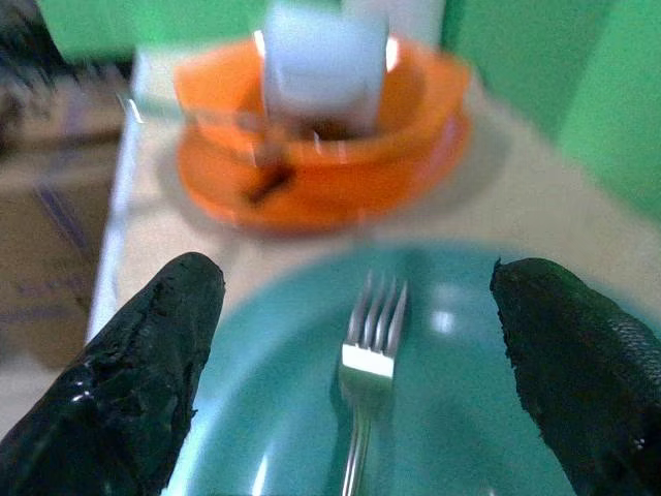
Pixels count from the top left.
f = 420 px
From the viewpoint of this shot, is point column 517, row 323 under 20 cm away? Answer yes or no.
yes
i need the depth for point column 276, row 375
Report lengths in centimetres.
18 cm
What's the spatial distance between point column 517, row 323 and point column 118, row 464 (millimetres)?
79 mm
